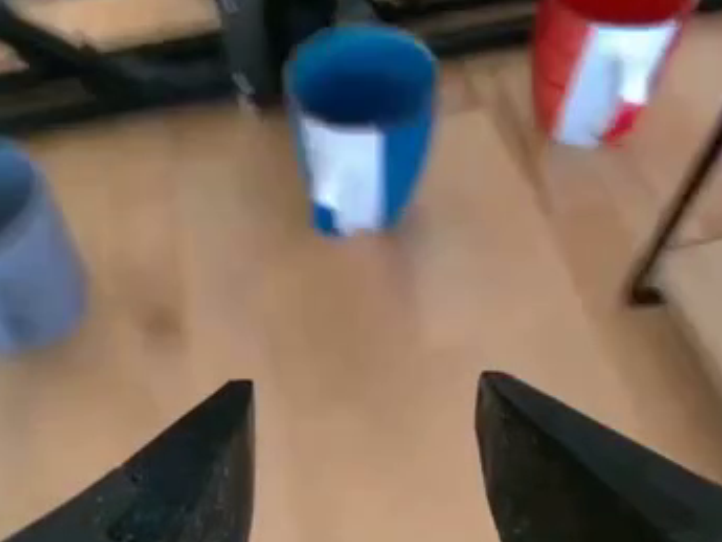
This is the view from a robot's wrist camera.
Projected onto the approach axis, the distance from the fingertips to the blue mug near x=361, y=72 comes to 33.3 centimeters.
Pointing the TCP at the blue mug near x=361, y=72 means moving it in the image up.
